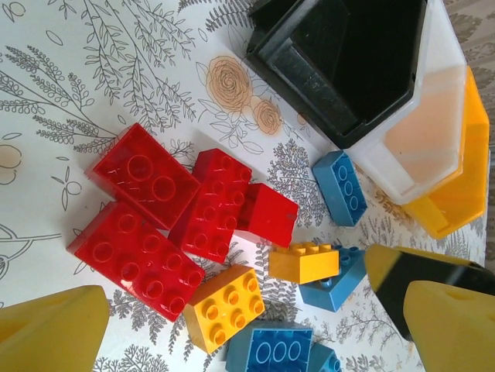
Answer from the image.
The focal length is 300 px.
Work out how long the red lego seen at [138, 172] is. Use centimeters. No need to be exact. Maybe 5 centimetres.
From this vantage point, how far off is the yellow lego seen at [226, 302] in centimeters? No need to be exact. It's about 18 centimetres away.
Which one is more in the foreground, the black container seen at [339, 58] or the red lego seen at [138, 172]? The red lego, I think.
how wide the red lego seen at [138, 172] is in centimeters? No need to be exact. 3 centimetres wide.
